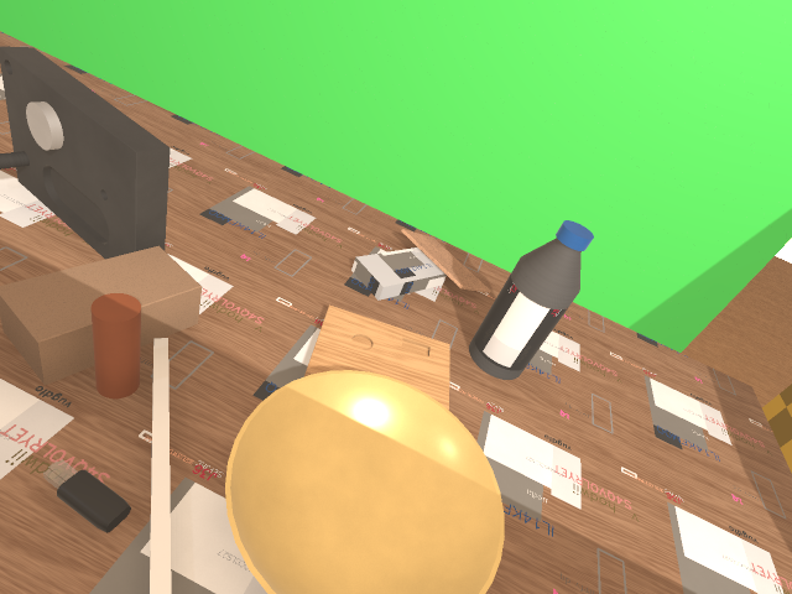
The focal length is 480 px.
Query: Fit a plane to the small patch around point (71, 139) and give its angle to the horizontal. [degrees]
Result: 90
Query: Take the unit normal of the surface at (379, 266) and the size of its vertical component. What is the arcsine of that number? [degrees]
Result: 90
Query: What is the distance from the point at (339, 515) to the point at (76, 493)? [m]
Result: 0.161
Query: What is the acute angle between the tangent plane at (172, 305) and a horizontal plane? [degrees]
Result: 90
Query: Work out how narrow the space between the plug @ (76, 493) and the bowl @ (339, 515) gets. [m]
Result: 0.061
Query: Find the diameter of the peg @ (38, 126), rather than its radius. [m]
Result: 0.039
